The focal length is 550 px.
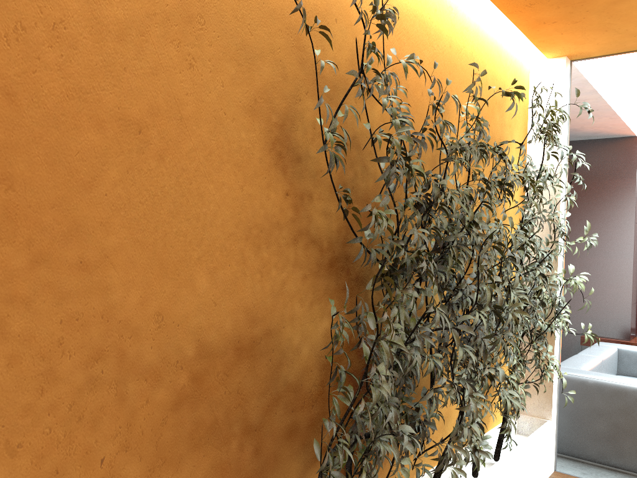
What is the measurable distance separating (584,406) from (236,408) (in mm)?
3384

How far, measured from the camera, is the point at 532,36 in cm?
361

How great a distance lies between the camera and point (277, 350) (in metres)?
1.97

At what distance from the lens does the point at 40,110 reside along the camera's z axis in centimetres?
129

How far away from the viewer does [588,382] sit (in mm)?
4200

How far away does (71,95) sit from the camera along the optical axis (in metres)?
1.34

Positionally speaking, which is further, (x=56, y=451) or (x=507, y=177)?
(x=507, y=177)

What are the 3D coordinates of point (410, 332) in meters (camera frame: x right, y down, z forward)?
(0.37, 0.38, 2.24)

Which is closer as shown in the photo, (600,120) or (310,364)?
(310,364)

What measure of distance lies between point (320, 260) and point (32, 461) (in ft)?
3.86

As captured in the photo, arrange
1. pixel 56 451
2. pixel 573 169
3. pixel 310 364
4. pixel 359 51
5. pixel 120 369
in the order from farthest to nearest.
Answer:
pixel 573 169 → pixel 359 51 → pixel 310 364 → pixel 120 369 → pixel 56 451

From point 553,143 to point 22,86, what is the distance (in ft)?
9.67

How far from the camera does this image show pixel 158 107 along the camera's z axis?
5.06 ft

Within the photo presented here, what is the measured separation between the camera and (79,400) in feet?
4.54

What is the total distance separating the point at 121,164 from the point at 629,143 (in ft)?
21.7

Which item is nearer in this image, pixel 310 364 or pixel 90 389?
pixel 90 389

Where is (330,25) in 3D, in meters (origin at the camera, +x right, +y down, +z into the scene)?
(0.05, -0.83, 2.16)

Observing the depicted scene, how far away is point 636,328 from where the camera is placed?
677 cm

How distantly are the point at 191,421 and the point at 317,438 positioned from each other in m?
0.67

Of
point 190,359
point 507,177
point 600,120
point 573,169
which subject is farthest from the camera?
point 573,169

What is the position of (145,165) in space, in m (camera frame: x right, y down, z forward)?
(-0.47, -0.20, 1.52)

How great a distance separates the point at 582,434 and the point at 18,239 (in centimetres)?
426

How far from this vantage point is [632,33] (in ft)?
11.4
